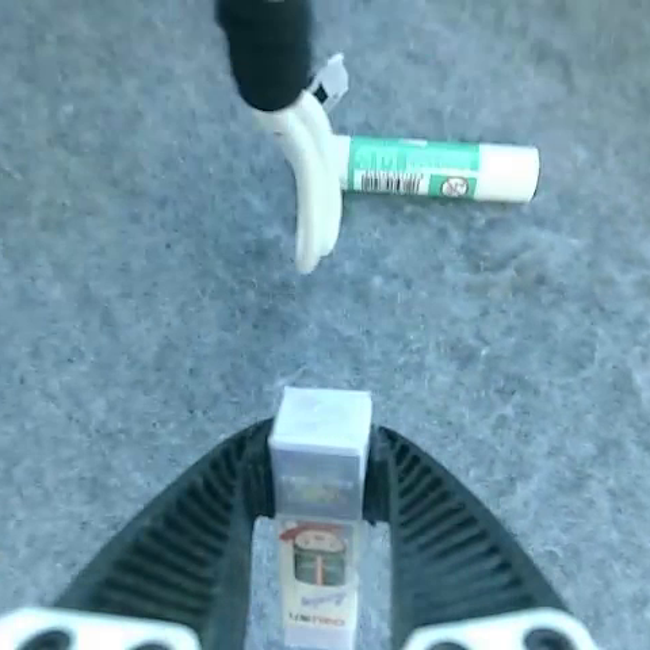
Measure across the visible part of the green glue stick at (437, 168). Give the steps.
True size ≈ 2.0 cm
Edge pixels: (436, 197), (439, 142)
Size in the image = √((439 - 436)² + (197 - 142)²) = 55 px
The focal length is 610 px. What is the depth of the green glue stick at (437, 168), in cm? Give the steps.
Distance = focal length × true size / size in the image = 610 × 2.0 / 55 = 22.2 cm
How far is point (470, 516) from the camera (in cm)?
10.0
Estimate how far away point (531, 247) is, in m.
0.232
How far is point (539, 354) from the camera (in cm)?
22.2
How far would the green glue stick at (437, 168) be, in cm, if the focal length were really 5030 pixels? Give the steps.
Distance = focal length × true size / size in the image = 5030 × 2.0 / 55 = 182.9 cm
